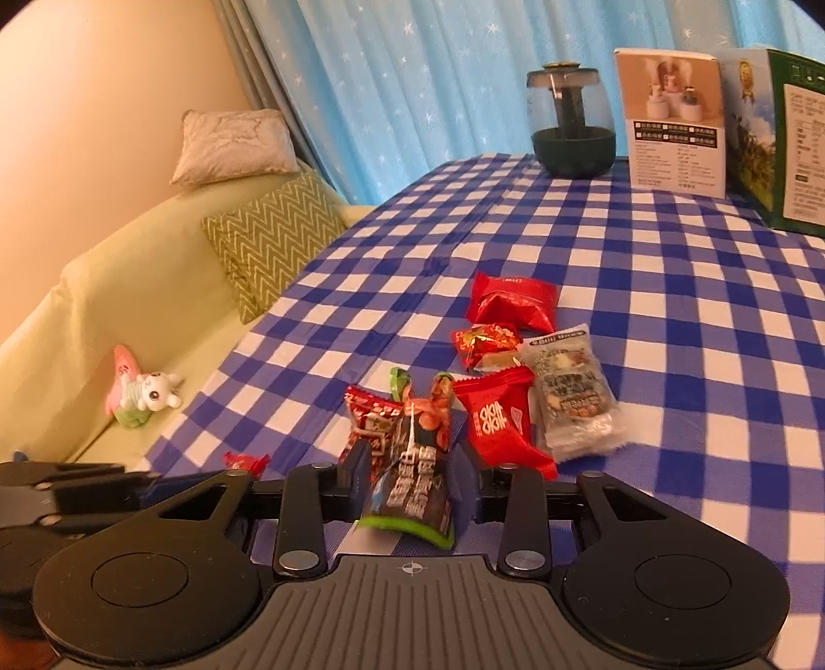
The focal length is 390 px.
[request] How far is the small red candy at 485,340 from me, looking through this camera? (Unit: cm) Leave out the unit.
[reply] 24.5
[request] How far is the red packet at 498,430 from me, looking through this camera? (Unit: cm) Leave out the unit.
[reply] 17.9
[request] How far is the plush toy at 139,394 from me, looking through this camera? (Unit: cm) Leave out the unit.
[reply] 88.9
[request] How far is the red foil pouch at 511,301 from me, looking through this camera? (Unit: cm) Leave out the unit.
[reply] 25.5
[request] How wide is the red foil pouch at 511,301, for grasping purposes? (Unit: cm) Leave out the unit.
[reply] 3.7
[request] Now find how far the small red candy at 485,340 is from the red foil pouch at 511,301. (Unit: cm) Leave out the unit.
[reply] 3.5
